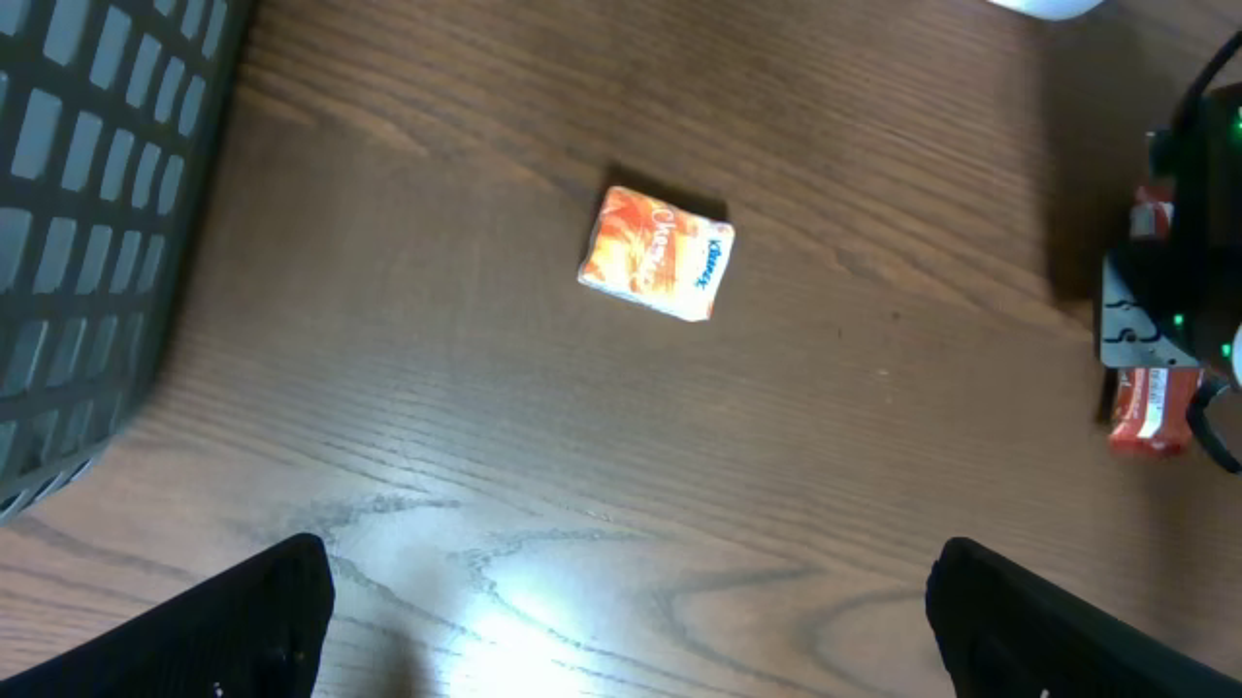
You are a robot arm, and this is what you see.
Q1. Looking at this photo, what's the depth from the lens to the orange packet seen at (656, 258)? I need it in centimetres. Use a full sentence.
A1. Along the camera's viewing axis, the orange packet seen at (656, 258) is 33.4 cm out.

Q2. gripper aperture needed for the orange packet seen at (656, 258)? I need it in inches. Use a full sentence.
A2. In reality, the orange packet seen at (656, 258) is 2.8 in wide.

